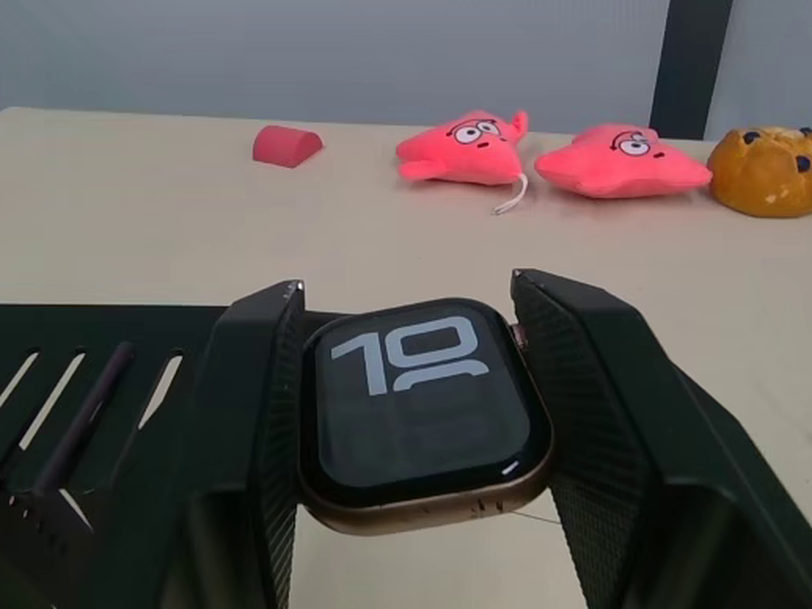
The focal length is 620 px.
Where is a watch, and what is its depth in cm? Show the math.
Position in the image: (427, 427)
Opposite edges: (302, 435), (539, 395)
Size in the image = sqrt((539 - 302)**2 + (435 - 395)**2) = 240 px
Actual size ~ 3.2 cm
Distance from the camera = focal length * actual size / size in the image = 620 * 3.2 / 240 = 8.3 cm
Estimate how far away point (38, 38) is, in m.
0.85
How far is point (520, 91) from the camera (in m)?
0.67
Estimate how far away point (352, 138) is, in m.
0.61
